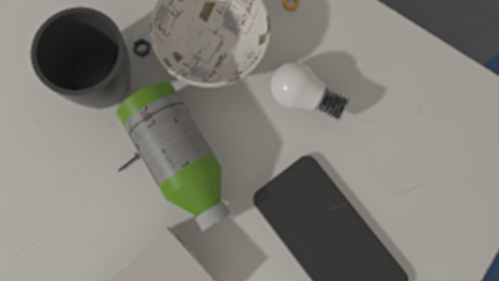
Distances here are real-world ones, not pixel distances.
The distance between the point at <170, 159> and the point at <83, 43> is 150 millimeters.
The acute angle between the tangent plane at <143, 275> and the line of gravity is 90°.
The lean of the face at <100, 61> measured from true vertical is 88°.
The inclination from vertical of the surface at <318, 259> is 90°.
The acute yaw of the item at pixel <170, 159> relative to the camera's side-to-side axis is 58°.
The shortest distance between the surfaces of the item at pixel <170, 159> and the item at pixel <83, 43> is 11 millimeters.
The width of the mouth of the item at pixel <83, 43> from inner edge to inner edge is 70 millimeters.
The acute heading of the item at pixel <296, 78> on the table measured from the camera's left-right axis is 27°.
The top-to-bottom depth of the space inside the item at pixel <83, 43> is 81 millimeters.
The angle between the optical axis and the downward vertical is 10°.
